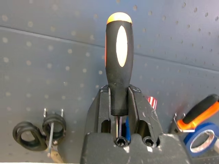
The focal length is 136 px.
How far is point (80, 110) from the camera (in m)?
0.230
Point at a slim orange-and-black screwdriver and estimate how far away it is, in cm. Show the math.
Position in the image: (118, 65)
Edges: (106, 74), (130, 74)
Span in the image = 130 - 106 = 24 px
True span ≈ 2.0 cm
Distance from the camera = focal length · true span / span in the image = 136 · 2.0 / 24 = 11.3 cm
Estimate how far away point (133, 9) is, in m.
0.183
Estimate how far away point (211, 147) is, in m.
0.400
